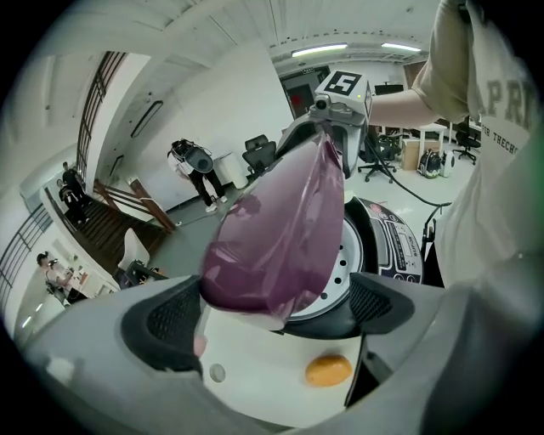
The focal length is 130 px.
### camera to the spot at (x=305, y=104) longer than camera to the spot at (x=379, y=241)? Answer yes or no.
Yes

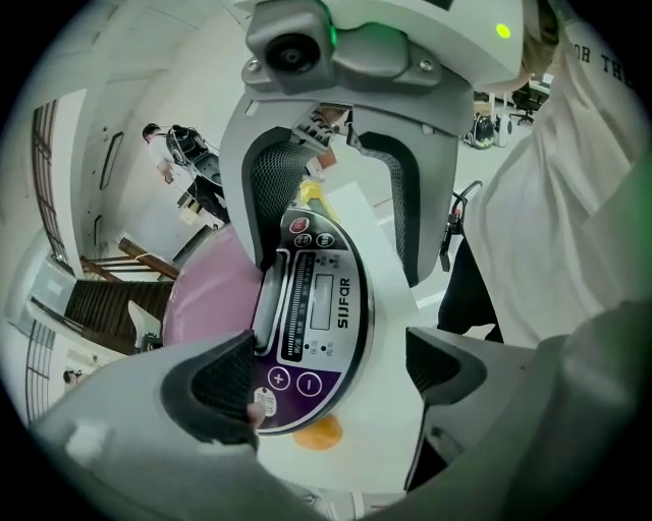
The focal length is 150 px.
### camera to the spot at (x=241, y=195) longer than camera to the spot at (x=201, y=233)? Answer yes or no.
No

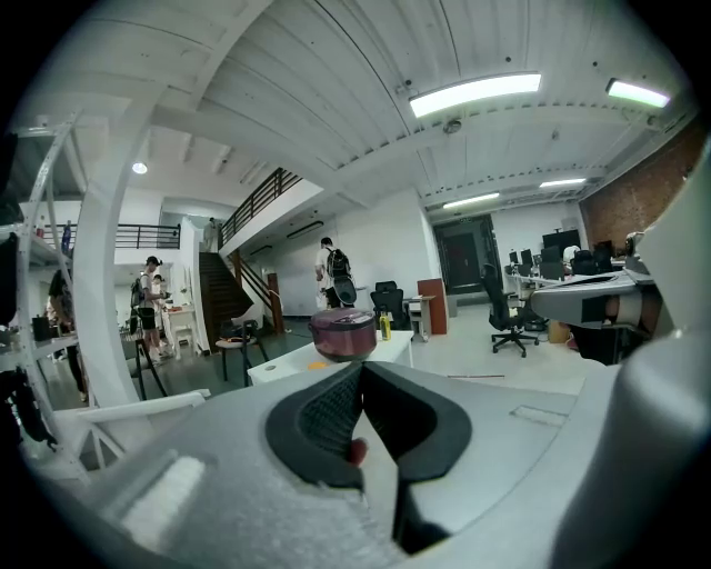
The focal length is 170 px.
### camera to the spot at (x=502, y=207) longer than camera to the spot at (x=290, y=213)? Answer yes or no.
Yes

